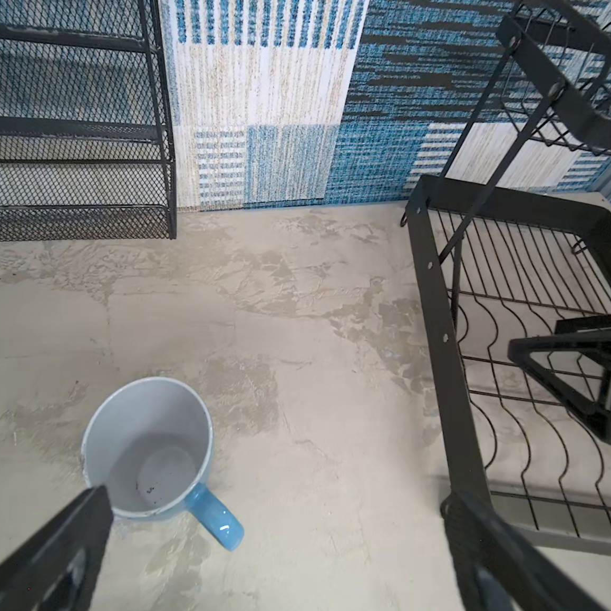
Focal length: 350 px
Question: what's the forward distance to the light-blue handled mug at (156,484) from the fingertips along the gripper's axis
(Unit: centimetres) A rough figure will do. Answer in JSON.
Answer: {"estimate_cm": 15}

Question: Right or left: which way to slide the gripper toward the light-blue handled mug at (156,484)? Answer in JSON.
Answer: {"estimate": "left"}

